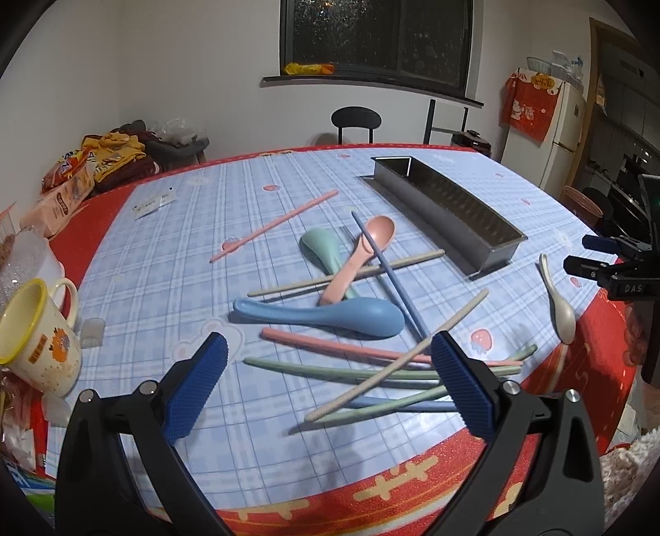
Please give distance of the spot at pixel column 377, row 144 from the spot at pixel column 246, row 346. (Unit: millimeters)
633

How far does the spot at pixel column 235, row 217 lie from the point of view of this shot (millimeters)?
336

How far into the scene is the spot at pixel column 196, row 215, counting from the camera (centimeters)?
34.4

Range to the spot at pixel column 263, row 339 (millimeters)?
200

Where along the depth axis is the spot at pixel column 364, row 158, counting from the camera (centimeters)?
54.4

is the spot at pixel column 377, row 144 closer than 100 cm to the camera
yes

